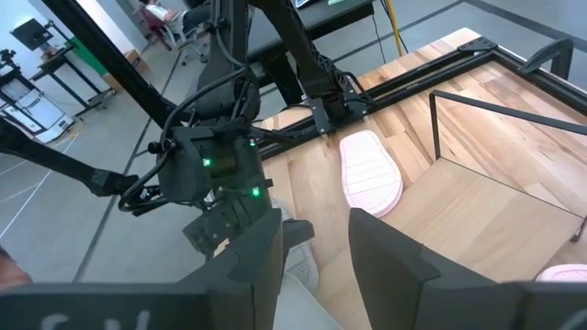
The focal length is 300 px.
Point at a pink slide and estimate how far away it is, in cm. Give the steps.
Position in the image: (371, 177)
Edges: (342, 183), (397, 165)
Apparent size = √((397 − 342)² + (183 − 165)²) = 58 px
Real size ≈ 10.0 cm
Distance = focal length × real size / apparent size = 300 × 10.0 / 58 = 51.7 cm
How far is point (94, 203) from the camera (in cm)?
301.2
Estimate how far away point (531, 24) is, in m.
2.037
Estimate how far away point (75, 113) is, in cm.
540.2
